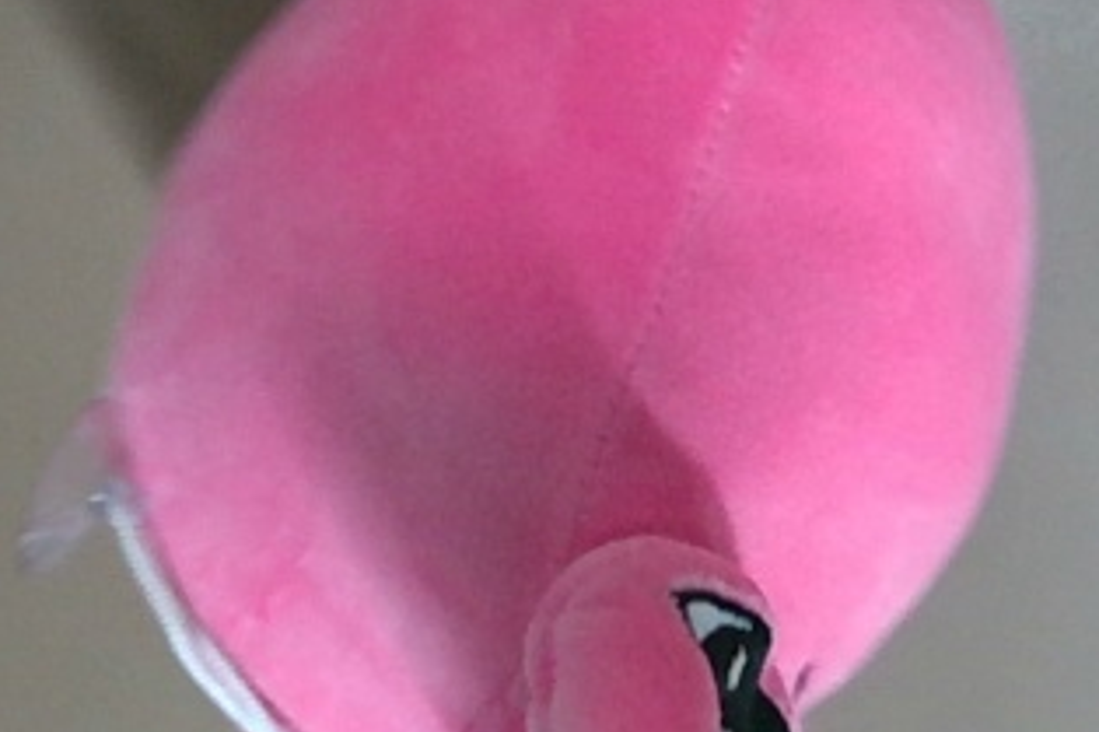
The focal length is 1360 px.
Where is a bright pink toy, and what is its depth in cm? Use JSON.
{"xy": [579, 288], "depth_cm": 17.8}
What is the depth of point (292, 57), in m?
0.214
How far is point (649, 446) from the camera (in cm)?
17.2
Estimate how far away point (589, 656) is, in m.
0.143
